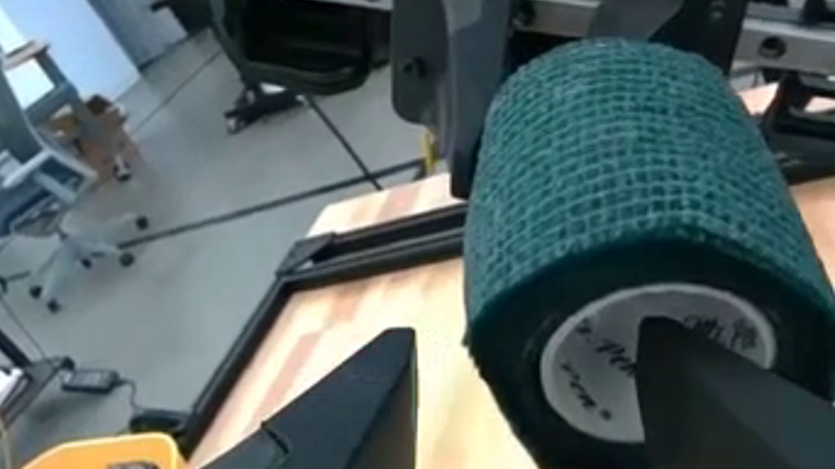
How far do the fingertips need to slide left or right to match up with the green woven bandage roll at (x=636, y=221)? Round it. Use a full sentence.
Centering the tool tip on the green woven bandage roll at (x=636, y=221) calls for a sideways translation of 1 cm to the right.
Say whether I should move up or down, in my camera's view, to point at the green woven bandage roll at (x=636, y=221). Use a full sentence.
To point straight at the green woven bandage roll at (x=636, y=221), the robot's hand shifts in its camera picture up.
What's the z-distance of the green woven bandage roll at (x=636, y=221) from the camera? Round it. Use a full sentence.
The estimated depth of the green woven bandage roll at (x=636, y=221) from the camera is 9 cm.
